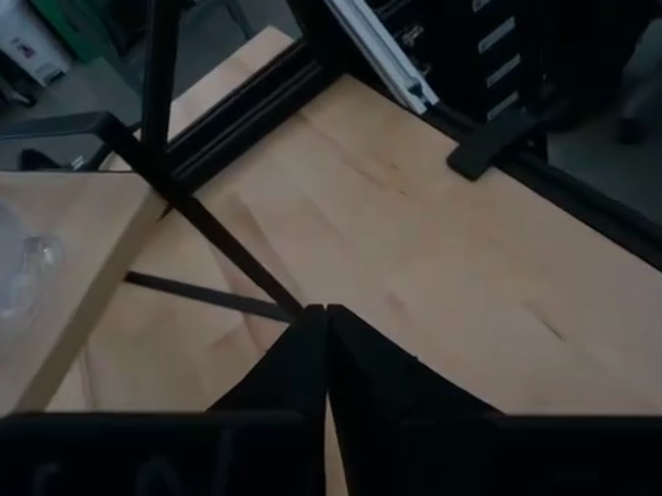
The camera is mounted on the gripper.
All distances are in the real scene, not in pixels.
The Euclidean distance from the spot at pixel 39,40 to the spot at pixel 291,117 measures 3743mm.
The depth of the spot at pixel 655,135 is 1158mm.
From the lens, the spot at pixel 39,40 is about 3143mm away.
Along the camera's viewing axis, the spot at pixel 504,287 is 253mm out.
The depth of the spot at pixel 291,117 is 422mm.
